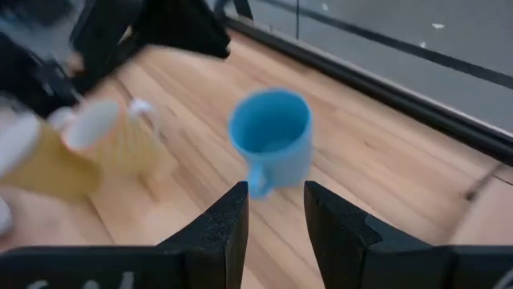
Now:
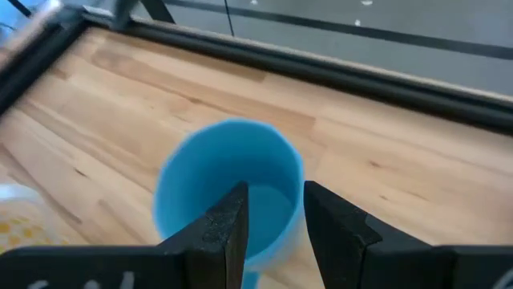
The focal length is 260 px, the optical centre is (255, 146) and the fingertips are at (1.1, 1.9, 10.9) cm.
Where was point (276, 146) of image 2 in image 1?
[303, 112]
